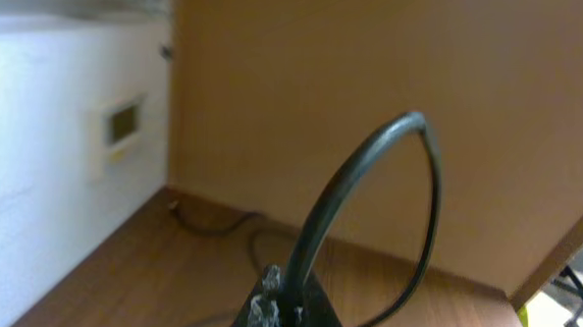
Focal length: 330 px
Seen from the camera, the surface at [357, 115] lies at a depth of sixty-one centimetres.
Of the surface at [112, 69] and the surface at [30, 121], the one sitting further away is the surface at [112, 69].
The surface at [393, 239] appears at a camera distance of seventy-one centimetres.
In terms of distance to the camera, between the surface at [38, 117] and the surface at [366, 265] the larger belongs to the surface at [366, 265].
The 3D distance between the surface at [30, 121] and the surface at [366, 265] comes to sixty-two centimetres.
